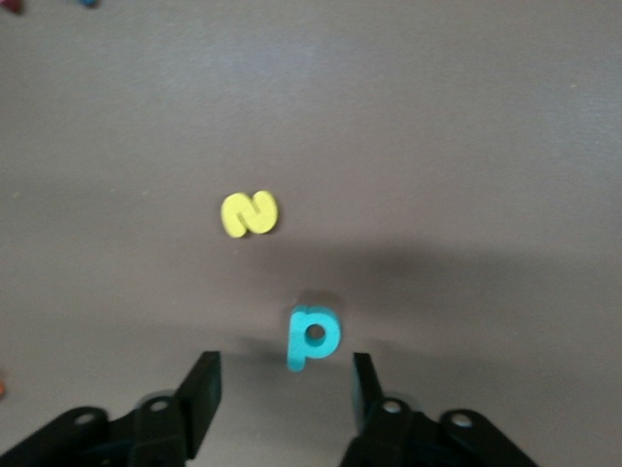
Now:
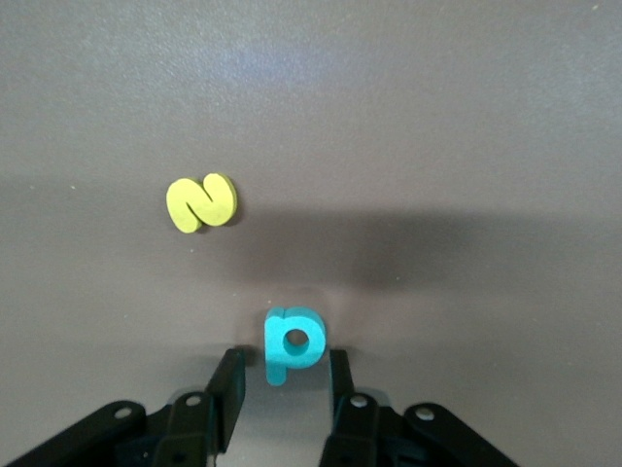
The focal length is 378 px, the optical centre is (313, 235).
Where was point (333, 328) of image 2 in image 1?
[348, 326]
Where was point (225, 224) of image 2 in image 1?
[266, 232]
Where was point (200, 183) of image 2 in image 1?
[250, 198]
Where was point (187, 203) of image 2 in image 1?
[237, 214]
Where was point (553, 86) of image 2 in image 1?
[539, 142]
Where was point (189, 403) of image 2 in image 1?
on the gripper
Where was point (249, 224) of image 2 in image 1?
[285, 234]
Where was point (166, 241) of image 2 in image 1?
[215, 243]
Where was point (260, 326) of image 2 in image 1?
[286, 319]
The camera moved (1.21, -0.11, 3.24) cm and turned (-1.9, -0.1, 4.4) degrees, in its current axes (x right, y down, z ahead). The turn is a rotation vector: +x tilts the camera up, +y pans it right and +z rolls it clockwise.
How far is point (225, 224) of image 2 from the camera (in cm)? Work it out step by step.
Match in image 1: (266, 232)
Lens distortion: small
Corrected for the turn = (266, 232) rotated by (1.9, 0.1, -4.4) degrees = (266, 223)
Shift in x = 266 − 225 = 41 px
Pixels from centre = 266 − 313 = -47 px
Depth = (focal length × move right − pixels from centre × move ahead) ÷ shift = (378 × 1.21 − (-47) × 3.24) ÷ 41 = (457.38 − (-152.28)) ÷ 41 = 609.66 ÷ 41 = 14.9 cm
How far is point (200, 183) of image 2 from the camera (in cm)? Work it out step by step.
Match in image 1: (250, 198)
Lens distortion: small
Corrected for the turn = (250, 198) rotated by (1.9, 0.1, -4.4) degrees = (247, 190)
Shift in x = 247 − 200 = 47 px
Pixels from centre = 247 − 313 = -66 px
Depth = (focal length × move right − pixels from centre × move ahead) ÷ shift = (378 × 1.21 − (-66) × 3.24) ÷ 47 = (457.38 − (-213.84)) ÷ 47 = 671.22 ÷ 47 = 14.3 cm
